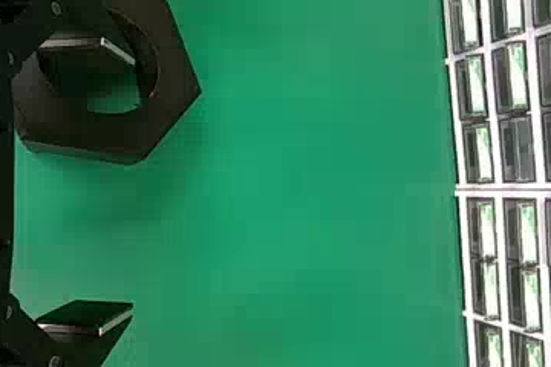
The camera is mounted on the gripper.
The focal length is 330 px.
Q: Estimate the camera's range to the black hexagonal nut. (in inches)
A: 5.6 inches.
